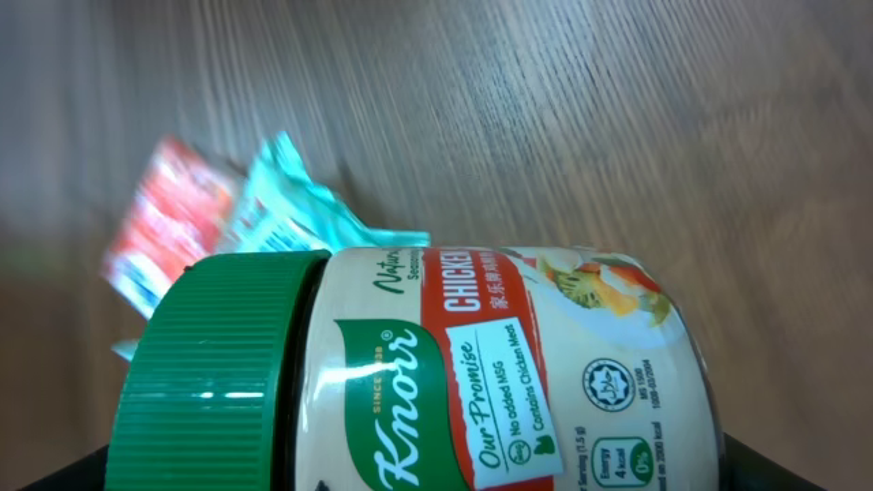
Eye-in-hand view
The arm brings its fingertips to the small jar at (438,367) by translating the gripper 1 millimeter right, 32 millimeters up and 25 millimeters back.
